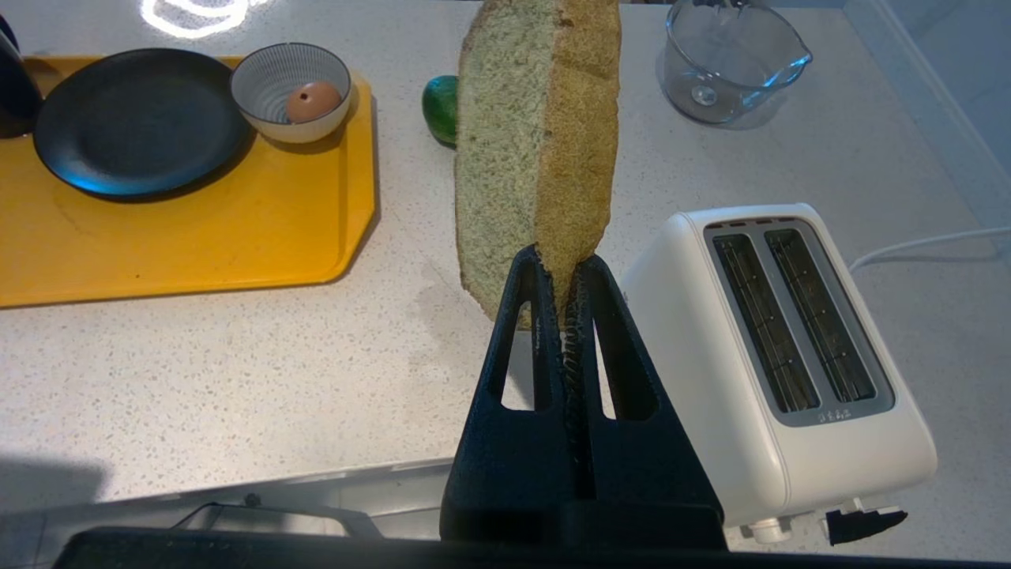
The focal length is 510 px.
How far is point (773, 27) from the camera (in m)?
0.645
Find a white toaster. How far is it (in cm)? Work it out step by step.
Pixel: (787, 390)
Opposite edges: (708, 210), (838, 503)
Apparent size = √((838 - 708)² + (503 - 210)²) = 321 px
Real size ≈ 21.2 cm
Distance = focal length × real size / apparent size = 510 × 21.2 / 321 = 33.7 cm
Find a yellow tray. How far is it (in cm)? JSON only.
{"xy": [268, 227], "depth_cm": 51.8}
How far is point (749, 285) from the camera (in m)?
0.363
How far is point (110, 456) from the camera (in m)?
0.410
